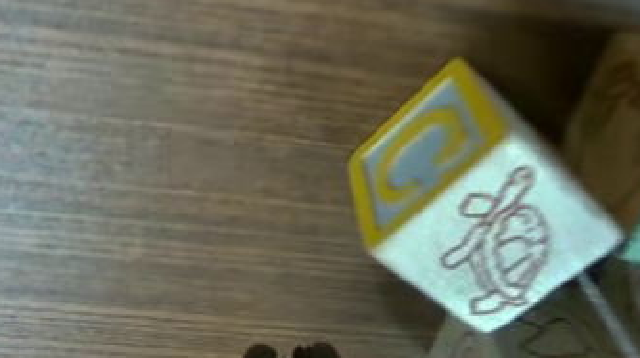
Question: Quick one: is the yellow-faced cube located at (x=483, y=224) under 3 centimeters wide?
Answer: no

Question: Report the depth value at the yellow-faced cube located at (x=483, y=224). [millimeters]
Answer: approx. 96 millimeters

